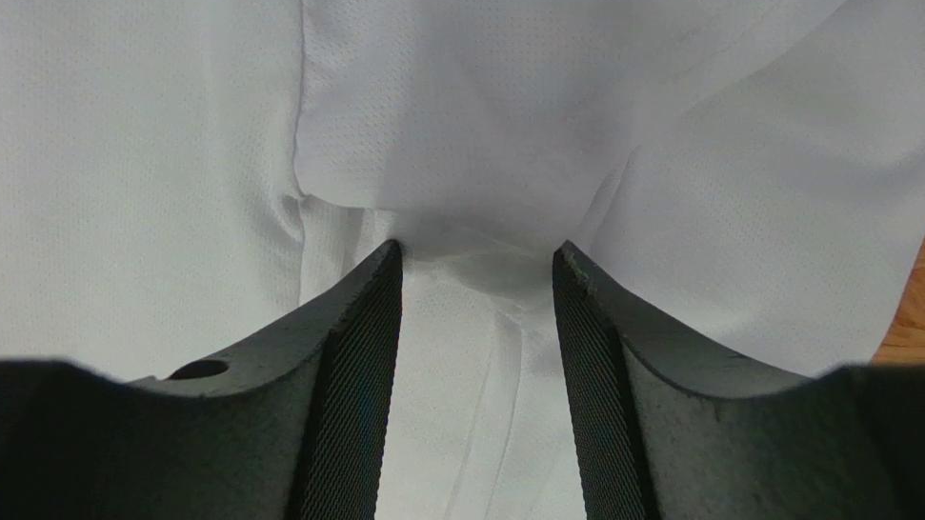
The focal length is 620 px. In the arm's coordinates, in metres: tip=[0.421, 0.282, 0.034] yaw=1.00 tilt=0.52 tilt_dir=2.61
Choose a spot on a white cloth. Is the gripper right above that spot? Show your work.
White cloth: at (657, 47)
Spot straight below the gripper: (482, 225)
Offset right in the image: about 0.040 m
Offset up in the image: about 0.046 m
Image right, in the arm's axes = (cos(yaw), sin(yaw)) = (cos(1.00), sin(1.00)) = (0.540, 0.841)
Image up, in the arm's axes = (-sin(yaw), cos(yaw)) = (-0.841, 0.540)
Move = offset right * image right + offset up * image up = 0.040 * (0.540, 0.841) + 0.046 * (-0.841, 0.540) = (-0.017, 0.058) m
New position = tip + move = (0.421, 0.282) + (-0.017, 0.058) = (0.404, 0.340) m
Length of the move = sqrt((-0.017)^2 + 0.058^2) = 0.060 m
Lined up (within 0.02 m)? 0.060 >= 0.02, so no
